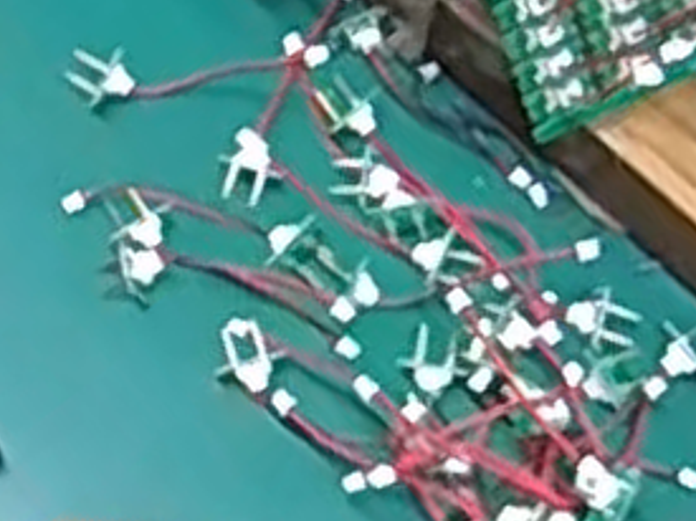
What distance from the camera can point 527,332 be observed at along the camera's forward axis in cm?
41.3

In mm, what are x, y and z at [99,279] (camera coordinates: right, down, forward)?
(-59, 4, 417)

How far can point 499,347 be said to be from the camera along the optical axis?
40.9 centimetres

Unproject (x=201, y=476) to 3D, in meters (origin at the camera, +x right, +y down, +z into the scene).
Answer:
(-0.033, 0.049, 0.398)

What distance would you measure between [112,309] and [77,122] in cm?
5.1

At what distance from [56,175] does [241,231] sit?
0.047 meters

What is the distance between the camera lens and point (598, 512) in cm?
38.6

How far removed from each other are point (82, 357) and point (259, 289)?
0.045 m

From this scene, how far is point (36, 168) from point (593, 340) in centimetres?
13.8

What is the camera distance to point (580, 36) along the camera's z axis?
40.0cm

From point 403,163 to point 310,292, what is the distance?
41mm

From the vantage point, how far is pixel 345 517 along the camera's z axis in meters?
0.392

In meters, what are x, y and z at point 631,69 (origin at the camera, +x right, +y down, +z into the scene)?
(0.062, -0.042, 0.404)

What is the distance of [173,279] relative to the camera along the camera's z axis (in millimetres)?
417

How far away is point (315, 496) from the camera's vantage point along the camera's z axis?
394 millimetres

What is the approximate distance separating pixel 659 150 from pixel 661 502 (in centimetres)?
8.0

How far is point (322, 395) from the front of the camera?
1.317 feet

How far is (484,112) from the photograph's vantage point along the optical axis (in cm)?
44.5

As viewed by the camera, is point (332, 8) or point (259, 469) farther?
point (332, 8)
